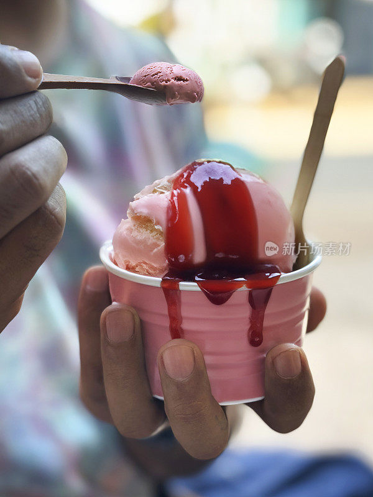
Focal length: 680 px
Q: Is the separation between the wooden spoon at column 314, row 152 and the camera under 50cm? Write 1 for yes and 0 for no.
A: 1
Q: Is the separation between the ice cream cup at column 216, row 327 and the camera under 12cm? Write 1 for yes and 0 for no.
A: 0
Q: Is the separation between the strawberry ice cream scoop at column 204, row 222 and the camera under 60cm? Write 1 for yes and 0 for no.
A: 1
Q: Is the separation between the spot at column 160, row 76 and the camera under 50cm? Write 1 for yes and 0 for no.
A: 1
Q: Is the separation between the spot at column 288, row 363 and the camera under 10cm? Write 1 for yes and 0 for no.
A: 0
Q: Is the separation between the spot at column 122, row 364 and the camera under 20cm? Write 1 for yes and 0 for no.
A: 0
